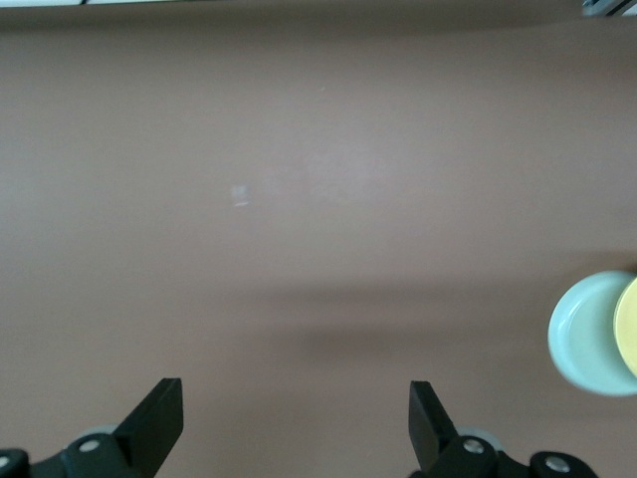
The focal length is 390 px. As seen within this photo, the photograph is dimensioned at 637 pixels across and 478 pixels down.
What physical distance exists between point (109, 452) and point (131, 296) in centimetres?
55.4

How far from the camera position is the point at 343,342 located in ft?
1.91

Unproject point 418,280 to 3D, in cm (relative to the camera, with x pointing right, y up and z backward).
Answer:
(14.3, -5.5, -57.0)

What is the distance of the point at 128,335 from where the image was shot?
0.60 meters

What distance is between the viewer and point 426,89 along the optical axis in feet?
1.81

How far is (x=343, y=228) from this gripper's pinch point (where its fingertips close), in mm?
419

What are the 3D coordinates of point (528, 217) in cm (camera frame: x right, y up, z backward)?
(29.8, 3.7, -55.5)

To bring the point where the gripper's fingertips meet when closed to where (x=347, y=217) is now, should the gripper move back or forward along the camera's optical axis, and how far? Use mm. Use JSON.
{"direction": "forward", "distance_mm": 407}

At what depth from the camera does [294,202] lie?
57.4 centimetres

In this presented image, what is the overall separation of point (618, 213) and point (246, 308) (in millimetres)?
559

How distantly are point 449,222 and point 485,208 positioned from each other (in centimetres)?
5.5

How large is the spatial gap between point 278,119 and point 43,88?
1.209 feet

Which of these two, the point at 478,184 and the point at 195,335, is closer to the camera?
the point at 478,184

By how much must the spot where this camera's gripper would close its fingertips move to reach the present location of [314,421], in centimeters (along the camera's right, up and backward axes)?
(-0.2, -21.3, -42.9)

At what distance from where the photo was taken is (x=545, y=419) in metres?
0.57

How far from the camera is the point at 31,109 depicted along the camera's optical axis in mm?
591

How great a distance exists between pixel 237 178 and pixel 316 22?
0.834 feet

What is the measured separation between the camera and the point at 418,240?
1.859 ft

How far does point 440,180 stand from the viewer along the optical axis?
1.835 feet

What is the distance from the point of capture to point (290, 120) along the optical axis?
56.7 centimetres

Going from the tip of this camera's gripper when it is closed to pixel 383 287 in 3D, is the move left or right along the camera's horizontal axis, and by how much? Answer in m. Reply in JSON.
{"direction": "right", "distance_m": 0.102}

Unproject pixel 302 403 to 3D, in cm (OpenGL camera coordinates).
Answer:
(-3.0, -24.7, -59.3)

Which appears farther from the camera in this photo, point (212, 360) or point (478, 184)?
point (212, 360)

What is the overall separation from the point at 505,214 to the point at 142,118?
557 millimetres
